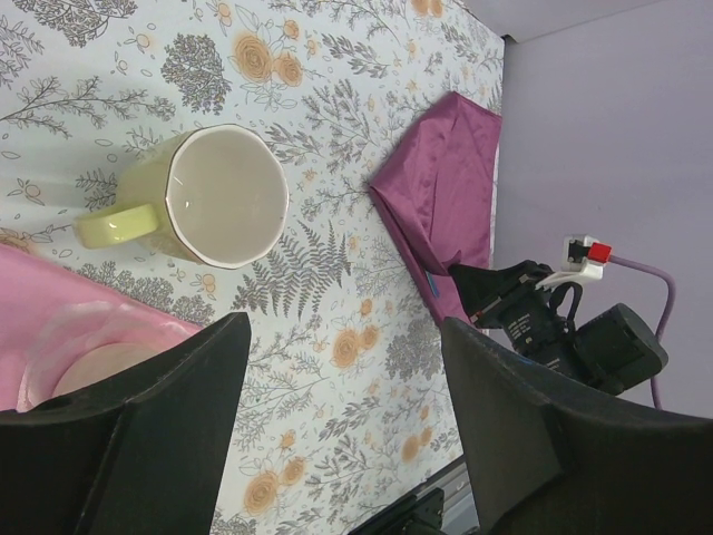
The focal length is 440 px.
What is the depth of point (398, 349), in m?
0.58
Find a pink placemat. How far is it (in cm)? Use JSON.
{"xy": [58, 314], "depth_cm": 27.9}
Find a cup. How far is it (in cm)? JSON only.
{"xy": [206, 197], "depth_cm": 32.6}
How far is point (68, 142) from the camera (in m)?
0.29
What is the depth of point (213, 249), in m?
0.28
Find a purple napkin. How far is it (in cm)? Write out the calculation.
Position in the image: (431, 192)
Edges: (423, 297), (440, 100)
Apparent size = √((440 − 423)² + (297 − 100)²) = 198 px
True size ≈ 26.9 cm
Depth = focal length × true size ÷ apparent size = 440 × 26.9 ÷ 198 = 59.8 cm
